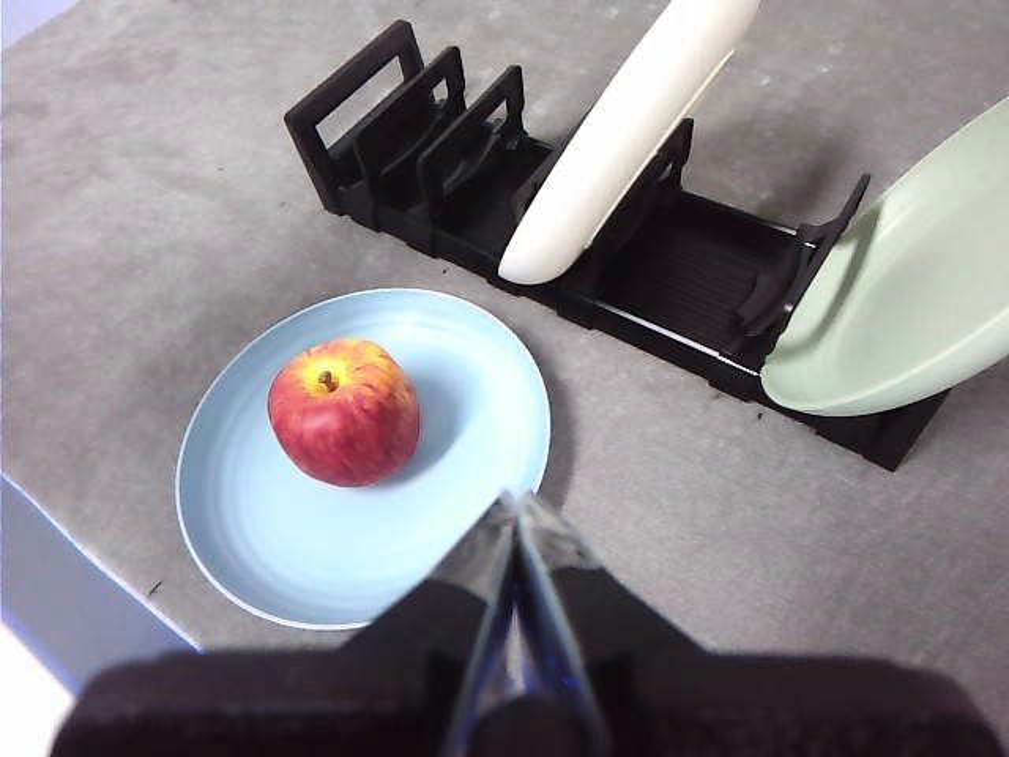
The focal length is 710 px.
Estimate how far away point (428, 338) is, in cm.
42.7
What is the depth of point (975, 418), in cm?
36.9
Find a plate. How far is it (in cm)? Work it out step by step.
Location: (459, 410)
Endpoints: (200, 568), (506, 328)
Apparent size = √((506 - 200)² + (568 - 328)²) = 389 px
Real size ≈ 20.1 cm
Distance from the camera = focal length · real size / apparent size = 710 · 20.1 / 389 = 36.7 cm
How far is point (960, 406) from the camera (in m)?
0.374
